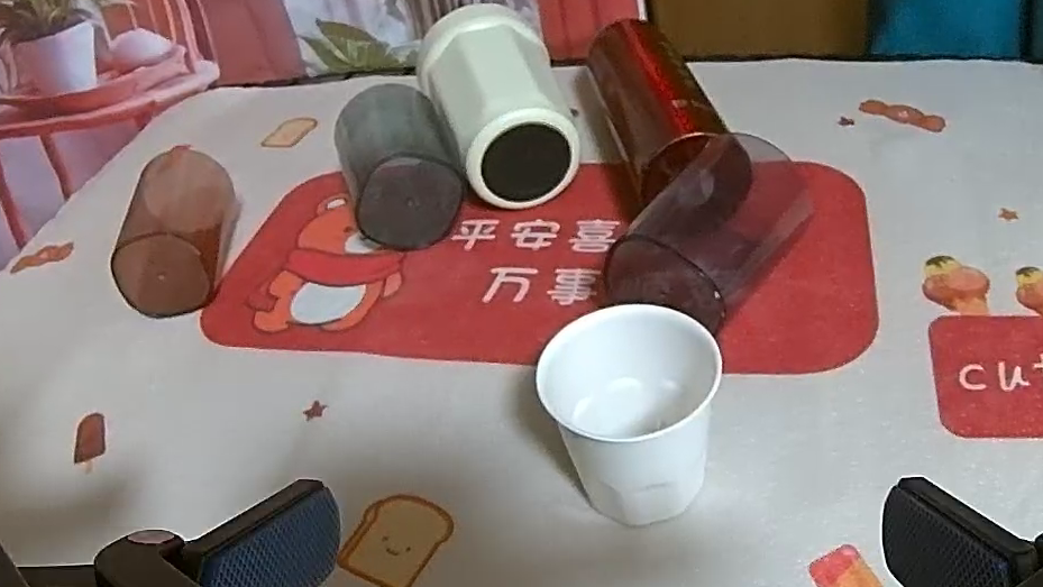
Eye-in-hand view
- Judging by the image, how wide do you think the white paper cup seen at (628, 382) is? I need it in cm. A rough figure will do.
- around 6 cm
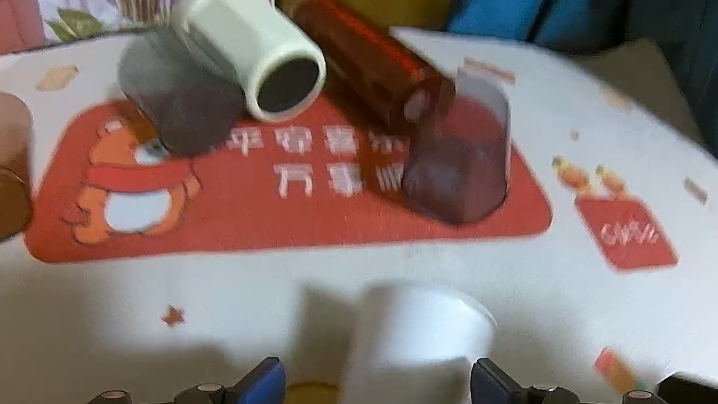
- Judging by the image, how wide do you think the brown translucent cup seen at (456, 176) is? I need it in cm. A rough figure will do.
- around 6 cm
